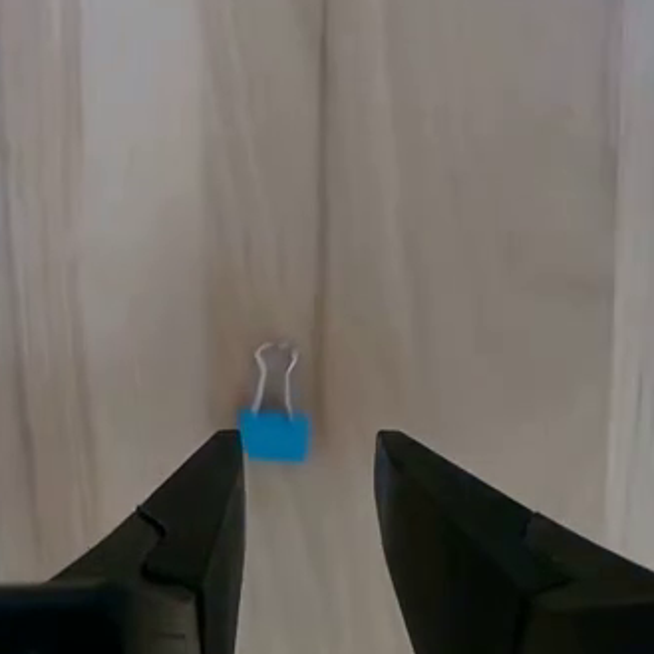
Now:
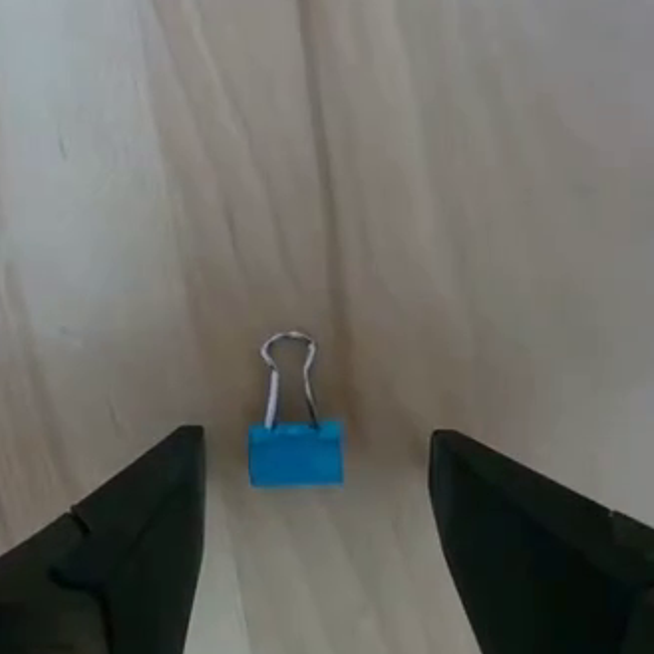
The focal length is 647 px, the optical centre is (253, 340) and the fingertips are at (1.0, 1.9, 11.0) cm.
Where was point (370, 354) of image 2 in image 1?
[337, 367]
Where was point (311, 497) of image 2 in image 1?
[277, 471]
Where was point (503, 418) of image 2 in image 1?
[432, 419]
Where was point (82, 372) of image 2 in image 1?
[120, 363]
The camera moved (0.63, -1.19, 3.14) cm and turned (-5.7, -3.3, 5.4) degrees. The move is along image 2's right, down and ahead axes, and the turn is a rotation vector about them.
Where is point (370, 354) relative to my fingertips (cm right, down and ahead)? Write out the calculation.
Match in image 1: (337, 367)
Lens distortion: small
Corrected for the turn = (337, 367) rotated by (5.7, 3.3, -5.4) degrees = (374, 293)
Disparity in y = 293 - 354 = -61 px
Pixels from centre = 293 - 340 = -47 px
Depth = (focal length * move down - pixels from centre * move ahead) / disparity = (647 * (-1.19) - (-47) * 3.14) / (-61) = (-769.93 - (-147.58)) / (-61) = -622.35 / (-61) = 10.2 cm
Right of the camera = (x - centre x) * depth / focal length = (370 - 253) * 10.2 / 647 = 1.8 cm
Down from the camera = (y - centre y) * depth / focal length = (354 - 340) * 10.2 / 647 = 0.2 cm
From the fingertips = (right, down, depth) - fingertips = (1.8, 0.2, 10.2) - (1.0, 1.9, 11.0) = (0.8, -1.7, -0.8) cm
Between the fingers? no
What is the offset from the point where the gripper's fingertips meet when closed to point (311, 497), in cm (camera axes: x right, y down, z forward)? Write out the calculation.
Match in image 1: (277, 471)
Lens distortion: small
Corrected for the turn = (277, 471) rotated by (5.7, 3.3, -5.4) degrees = (323, 401)
Disparity in y = 401 - 497 = -96 px
Pixels from centre = 401 - 340 = 61 px
Depth = (focal length * move down - pixels from centre * move ahead) / disparity = (647 * (-1.19) - 61 * 3.14) / (-96) = (-769.93 - 191.54) / (-96) = -961.47 / (-96) = 10.0 cm
Right of the camera = (x - centre x) * depth / focal length = (311 - 253) * 10.0 / 647 = 0.9 cm
Down from the camera = (y - centre y) * depth / focal length = (497 - 340) * 10.0 / 647 = 2.4 cm
From the fingertips = (right, down, depth) - fingertips = (0.9, 2.4, 10.0) - (1.0, 1.9, 11.0) = (-0.1, 0.5, -1.0) cm
Between the fingers? yes
